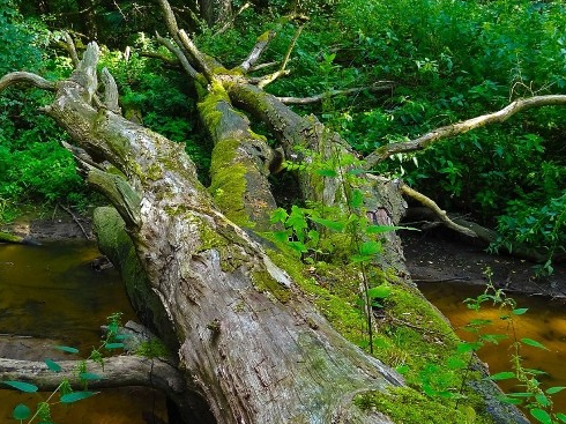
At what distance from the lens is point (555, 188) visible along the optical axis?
5914mm

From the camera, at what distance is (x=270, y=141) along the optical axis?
670 cm

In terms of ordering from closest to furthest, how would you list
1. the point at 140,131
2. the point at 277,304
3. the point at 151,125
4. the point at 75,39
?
1. the point at 277,304
2. the point at 140,131
3. the point at 151,125
4. the point at 75,39

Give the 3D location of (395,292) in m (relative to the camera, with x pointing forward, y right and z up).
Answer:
(2.99, 0.58, -0.43)

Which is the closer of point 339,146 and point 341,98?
point 339,146

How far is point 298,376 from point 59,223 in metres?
6.25

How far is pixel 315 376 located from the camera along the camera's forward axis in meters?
1.77

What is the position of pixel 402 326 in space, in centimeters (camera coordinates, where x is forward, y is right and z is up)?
(280, 58, -56)

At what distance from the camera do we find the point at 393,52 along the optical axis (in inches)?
269

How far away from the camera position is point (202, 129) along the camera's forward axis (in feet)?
26.4

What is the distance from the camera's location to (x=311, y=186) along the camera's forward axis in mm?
4416

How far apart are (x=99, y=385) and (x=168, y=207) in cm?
108

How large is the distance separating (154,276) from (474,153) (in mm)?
4545

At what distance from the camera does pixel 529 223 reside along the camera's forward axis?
5721 millimetres

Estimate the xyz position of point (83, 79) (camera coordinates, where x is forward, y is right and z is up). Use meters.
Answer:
(5.86, -2.22, 1.48)

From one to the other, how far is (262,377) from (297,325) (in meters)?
0.26

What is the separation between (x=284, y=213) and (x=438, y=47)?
483 centimetres

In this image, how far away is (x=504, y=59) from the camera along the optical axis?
6266 millimetres

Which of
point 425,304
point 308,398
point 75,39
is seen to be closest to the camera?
point 308,398

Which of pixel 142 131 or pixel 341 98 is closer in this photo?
pixel 142 131

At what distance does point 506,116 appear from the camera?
17.8 feet

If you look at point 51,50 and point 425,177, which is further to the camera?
point 51,50

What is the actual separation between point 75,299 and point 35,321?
55cm
